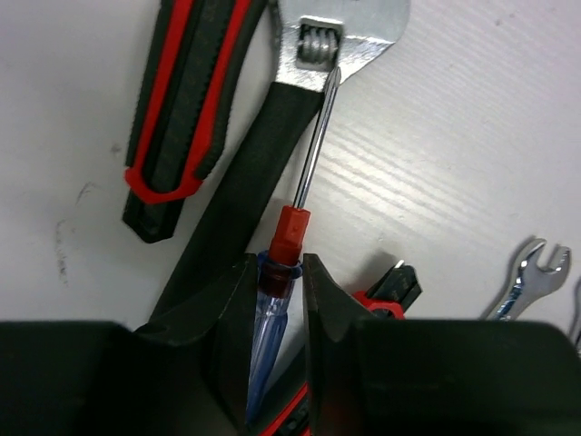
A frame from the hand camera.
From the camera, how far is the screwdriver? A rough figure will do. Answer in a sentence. It's roughly 0.14 metres from the lens.
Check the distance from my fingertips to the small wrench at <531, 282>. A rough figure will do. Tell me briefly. Something like 0.13 metres.
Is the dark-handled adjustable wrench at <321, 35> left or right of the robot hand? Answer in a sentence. Pretty sure it's right.
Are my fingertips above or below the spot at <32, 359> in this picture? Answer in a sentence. In the picture, the fingertips are above the spot at <32, 359>.
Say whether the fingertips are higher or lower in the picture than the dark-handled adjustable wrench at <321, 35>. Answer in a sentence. The fingertips are lower in the picture.
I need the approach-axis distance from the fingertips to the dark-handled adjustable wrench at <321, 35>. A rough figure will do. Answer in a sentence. It's 0.05 metres.
